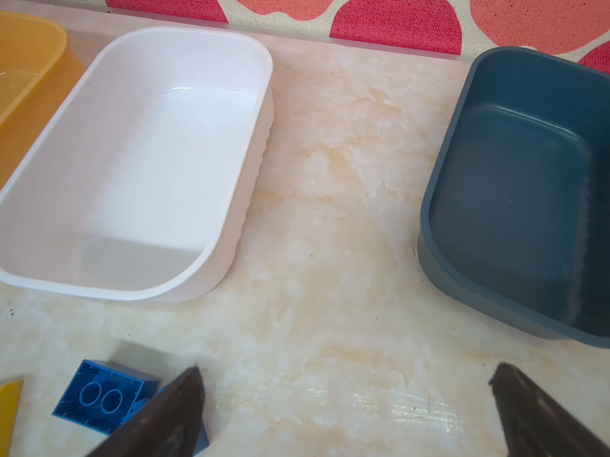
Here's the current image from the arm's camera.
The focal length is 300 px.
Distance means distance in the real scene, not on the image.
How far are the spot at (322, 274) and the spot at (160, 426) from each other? Roughly 18.5 cm
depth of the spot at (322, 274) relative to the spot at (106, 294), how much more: Roughly 5.5 cm
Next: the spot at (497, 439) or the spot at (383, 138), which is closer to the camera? The spot at (497, 439)
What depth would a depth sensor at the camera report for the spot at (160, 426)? Roughly 8.3 cm
